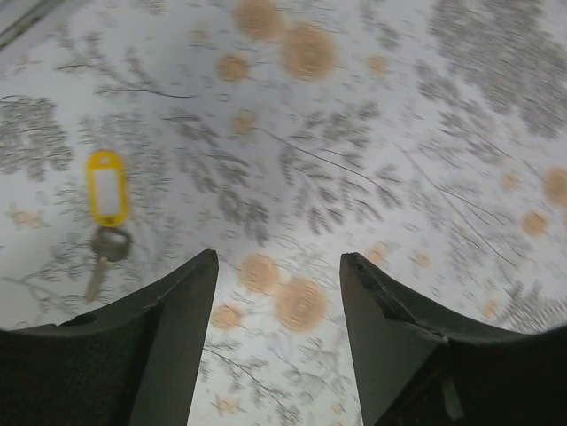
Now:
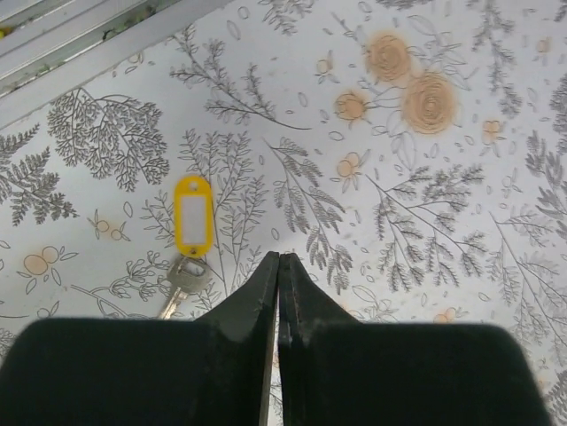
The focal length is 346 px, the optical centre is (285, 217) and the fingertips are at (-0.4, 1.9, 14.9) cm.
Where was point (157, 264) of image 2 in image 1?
[79, 244]
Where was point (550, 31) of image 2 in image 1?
out of view
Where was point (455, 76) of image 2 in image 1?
[328, 23]
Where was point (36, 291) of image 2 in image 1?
out of view
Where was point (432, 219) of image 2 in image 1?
[338, 159]
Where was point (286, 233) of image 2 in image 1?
[196, 196]
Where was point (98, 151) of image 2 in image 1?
[3, 149]
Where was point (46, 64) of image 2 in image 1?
out of view
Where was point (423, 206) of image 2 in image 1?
[326, 148]
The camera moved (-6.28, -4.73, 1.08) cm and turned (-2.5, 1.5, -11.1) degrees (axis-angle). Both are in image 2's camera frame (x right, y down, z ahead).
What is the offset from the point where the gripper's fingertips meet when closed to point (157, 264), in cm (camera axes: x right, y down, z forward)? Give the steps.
Same point in image 1: (79, 244)
Lens distortion: small
Corrected for the turn = (79, 244) rotated by (2.5, -1.5, 11.1) degrees = (67, 188)
Parallax in x = 67 - 157 = -90 px
Pixels from centre = 67 - 285 = -218 px
Depth = (focal length * move right - pixels from centre * move ahead) / parallax = (346 * (-6.28) - (-218) * 1.08) / (-90) = (-2172.88 - (-235.44)) / (-90) = -1937.44 / (-90) = 21.5 cm
Right of the camera = (x - centre x) * depth / focal length = (157 - 285) * 21.5 / 346 = -8.0 cm
Down from the camera = (y - centre y) * depth / focal length = (264 - 217) * 21.5 / 346 = 2.9 cm
Offset = (right, down, depth) - fingertips = (-8.0, 2.9, 21.5) - (-0.4, 1.9, 14.9) = (-7.6, 1.0, 6.6) cm
Would closing now pinch that exact spot? no
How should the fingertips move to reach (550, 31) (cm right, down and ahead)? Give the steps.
Same point in image 1: out of view, so can't triangulate
Estimated depth: about 23.6 cm
Right of the camera: about 18.3 cm
Down from the camera: about -12.9 cm
Offset = (right, down, depth) - fingertips = (18.3, -12.9, 23.6) - (-0.4, 1.9, 14.9) = (18.7, -14.8, 8.7) cm
Would closing now pinch that exact spot? no
